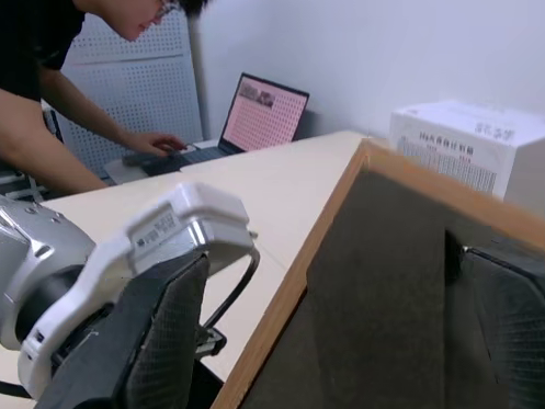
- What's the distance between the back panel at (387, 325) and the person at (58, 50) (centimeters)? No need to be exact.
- approximately 94 cm
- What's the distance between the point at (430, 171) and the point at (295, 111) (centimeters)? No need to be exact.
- approximately 91 cm
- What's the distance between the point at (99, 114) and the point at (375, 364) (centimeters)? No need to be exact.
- approximately 104 cm
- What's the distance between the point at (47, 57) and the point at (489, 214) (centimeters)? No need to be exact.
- approximately 95 cm
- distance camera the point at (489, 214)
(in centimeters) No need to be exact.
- approximately 12 cm
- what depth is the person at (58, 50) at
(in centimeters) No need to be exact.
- approximately 88 cm
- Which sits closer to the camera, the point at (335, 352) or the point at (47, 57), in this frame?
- the point at (335, 352)
